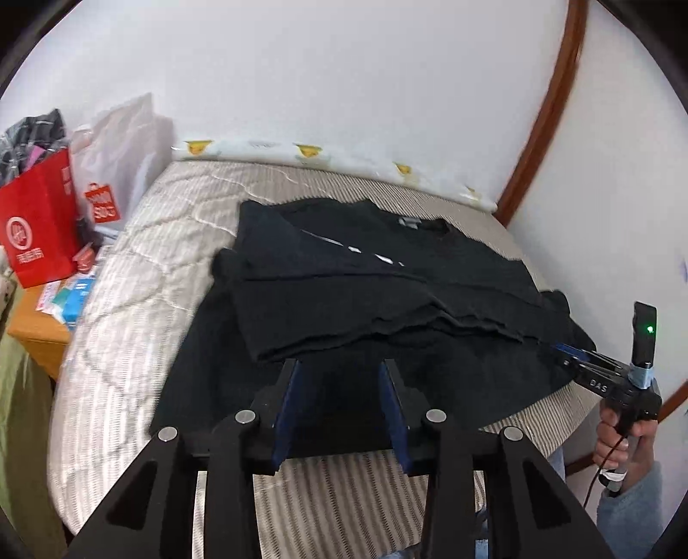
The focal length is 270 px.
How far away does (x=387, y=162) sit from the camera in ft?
1.927

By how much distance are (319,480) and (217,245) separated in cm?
27.0

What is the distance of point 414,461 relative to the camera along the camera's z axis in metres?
0.062

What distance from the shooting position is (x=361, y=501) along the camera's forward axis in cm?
14.6

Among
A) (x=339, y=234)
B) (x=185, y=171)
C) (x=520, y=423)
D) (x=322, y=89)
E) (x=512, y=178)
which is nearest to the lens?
(x=520, y=423)

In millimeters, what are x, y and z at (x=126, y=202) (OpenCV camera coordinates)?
(-443, -197, 388)

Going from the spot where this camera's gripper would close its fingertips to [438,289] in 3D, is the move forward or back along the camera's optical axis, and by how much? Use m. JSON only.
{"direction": "forward", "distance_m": 0.112}

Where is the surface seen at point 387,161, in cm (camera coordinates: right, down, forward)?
(11.8, -33.9, 58.9)

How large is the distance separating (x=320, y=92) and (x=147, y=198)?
41.5cm

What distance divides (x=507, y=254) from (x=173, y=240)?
0.661 meters

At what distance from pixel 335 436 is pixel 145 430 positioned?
5.53 inches

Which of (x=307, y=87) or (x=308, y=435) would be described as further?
(x=307, y=87)

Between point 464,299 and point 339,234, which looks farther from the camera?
point 339,234

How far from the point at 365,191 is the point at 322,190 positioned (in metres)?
0.101

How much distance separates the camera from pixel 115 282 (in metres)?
0.209

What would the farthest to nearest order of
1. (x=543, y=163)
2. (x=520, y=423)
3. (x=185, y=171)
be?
1. (x=543, y=163)
2. (x=185, y=171)
3. (x=520, y=423)

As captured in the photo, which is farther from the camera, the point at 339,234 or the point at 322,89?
the point at 322,89

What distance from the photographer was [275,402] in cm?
8.4

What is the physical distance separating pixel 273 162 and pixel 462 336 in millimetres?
487

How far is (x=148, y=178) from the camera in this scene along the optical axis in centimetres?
40.3

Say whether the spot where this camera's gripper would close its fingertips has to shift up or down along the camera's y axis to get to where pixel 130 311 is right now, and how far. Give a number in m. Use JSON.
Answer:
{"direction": "up", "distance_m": 0.022}

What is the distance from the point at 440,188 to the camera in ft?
2.068

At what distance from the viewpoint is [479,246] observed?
17.81 inches

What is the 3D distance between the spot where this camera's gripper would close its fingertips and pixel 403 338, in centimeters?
10.2

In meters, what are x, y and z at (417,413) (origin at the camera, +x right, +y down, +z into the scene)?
(0.026, 0.038, 0.079)

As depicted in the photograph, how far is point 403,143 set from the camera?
1.896 feet

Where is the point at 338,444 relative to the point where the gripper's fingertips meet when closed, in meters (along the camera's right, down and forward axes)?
(-0.001, 0.064, 0.027)
